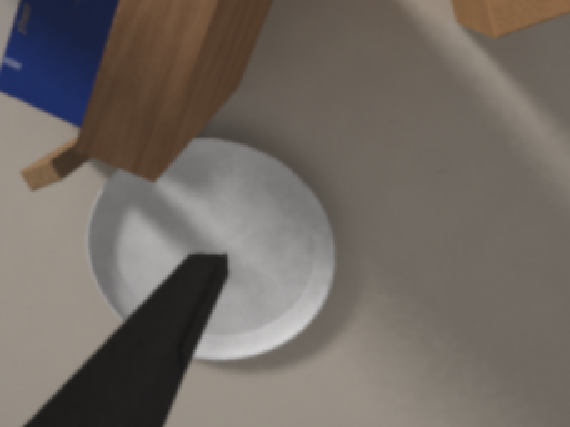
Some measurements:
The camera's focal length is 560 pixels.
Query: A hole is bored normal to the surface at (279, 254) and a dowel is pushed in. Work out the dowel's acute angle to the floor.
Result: 90 degrees
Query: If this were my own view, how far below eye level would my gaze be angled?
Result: 66 degrees
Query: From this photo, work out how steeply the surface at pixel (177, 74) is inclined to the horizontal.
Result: 0 degrees
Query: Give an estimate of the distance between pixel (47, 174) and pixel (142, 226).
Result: 3 inches
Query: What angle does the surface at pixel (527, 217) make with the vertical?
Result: 90 degrees
